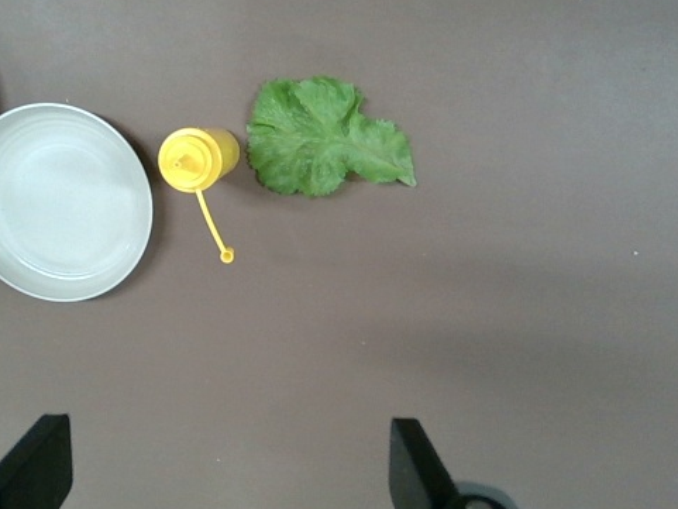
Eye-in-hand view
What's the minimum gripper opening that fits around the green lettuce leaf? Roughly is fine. 14 centimetres
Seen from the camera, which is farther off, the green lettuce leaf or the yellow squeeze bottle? The green lettuce leaf
